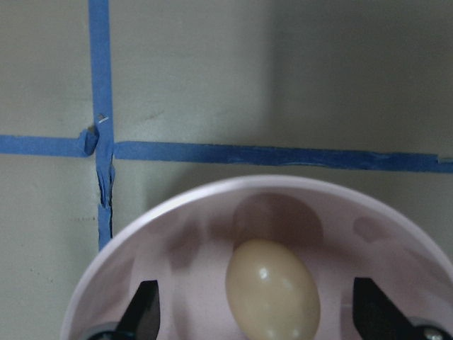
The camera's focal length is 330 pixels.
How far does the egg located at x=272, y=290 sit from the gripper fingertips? About 15 millimeters
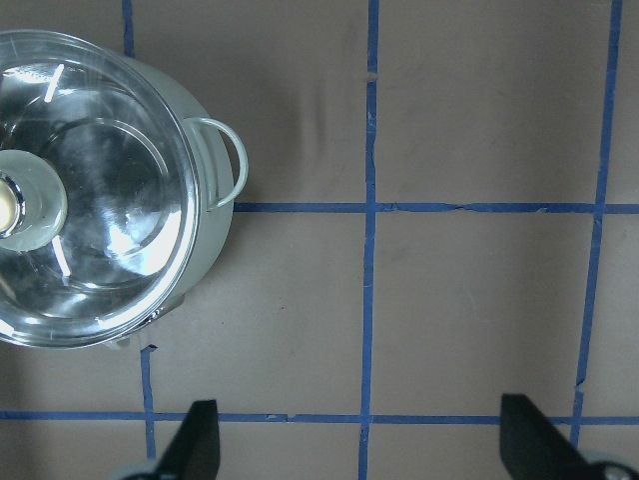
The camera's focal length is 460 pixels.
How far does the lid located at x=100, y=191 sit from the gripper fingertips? About 381 millimeters
